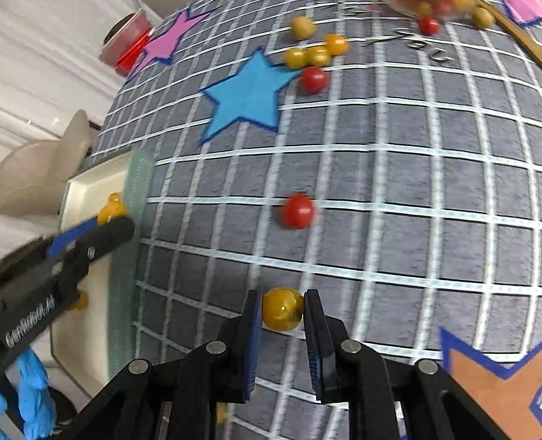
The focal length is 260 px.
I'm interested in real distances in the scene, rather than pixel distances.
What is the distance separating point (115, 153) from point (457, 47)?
376 millimetres

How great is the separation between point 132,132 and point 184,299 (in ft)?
0.852

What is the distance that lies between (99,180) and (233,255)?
0.919ft

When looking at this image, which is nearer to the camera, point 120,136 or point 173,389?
point 173,389

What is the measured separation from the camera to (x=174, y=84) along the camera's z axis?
302mm

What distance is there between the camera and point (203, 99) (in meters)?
0.259

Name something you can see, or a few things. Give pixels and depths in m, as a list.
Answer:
- tray [91, 183]: 0.332 m

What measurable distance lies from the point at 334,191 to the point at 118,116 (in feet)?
1.307

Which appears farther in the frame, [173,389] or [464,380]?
[464,380]

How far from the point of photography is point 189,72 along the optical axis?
0.294m

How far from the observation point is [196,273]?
0.200 metres

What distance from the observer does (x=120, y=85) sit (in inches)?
54.45

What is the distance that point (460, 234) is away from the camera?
0.408 feet

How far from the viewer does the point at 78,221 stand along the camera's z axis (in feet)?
1.081

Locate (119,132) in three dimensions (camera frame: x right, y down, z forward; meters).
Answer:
(-0.239, -0.140, 0.340)

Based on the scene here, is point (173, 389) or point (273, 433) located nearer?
point (173, 389)

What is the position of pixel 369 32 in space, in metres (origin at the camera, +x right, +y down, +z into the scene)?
(0.093, -0.186, 0.189)

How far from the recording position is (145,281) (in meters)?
0.225
